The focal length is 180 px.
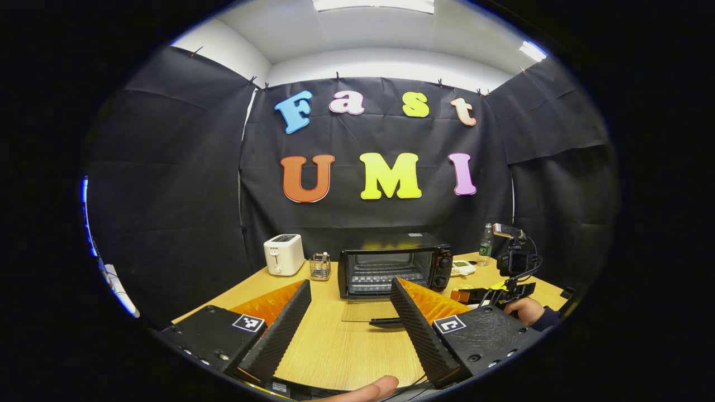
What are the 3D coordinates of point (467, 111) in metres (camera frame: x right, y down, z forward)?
(0.814, -0.768, 0.929)

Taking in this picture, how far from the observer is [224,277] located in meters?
0.686

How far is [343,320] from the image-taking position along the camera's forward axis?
1.149ft

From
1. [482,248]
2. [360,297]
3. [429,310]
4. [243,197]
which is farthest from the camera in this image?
[243,197]

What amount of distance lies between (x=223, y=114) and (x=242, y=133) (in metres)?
0.198

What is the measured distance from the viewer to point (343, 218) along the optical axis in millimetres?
921

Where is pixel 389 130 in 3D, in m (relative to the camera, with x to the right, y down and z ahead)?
(0.206, -0.502, 0.961)

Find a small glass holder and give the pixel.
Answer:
(320, 265)

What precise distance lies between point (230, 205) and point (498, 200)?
5.118 ft

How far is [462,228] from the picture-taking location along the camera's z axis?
87.9cm

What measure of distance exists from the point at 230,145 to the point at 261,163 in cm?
23.4

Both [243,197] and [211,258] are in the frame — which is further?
[243,197]

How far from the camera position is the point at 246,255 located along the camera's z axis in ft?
2.849

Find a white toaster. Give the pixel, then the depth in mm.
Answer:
[284,254], 595 mm

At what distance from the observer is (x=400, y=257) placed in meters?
0.616

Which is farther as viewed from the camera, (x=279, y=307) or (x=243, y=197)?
(x=243, y=197)

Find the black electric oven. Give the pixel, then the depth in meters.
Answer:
(394, 264), 0.609 meters

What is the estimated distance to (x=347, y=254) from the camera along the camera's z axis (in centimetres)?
44.8

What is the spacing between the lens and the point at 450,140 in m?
0.923

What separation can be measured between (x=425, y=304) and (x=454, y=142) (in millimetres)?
1134
